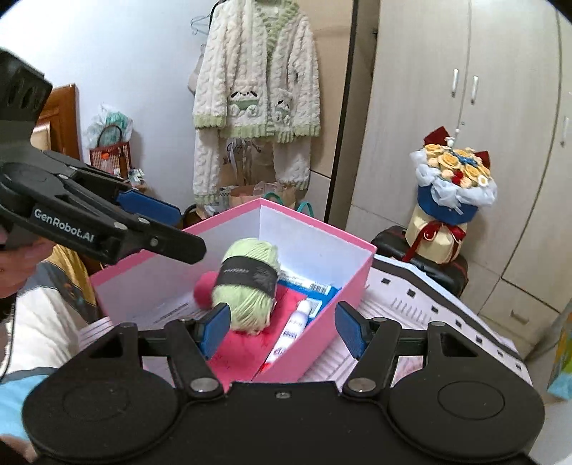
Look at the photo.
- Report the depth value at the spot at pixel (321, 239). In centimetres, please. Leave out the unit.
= 37.4
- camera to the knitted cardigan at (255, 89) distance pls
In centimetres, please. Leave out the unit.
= 88.8
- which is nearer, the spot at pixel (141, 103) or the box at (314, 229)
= box at (314, 229)
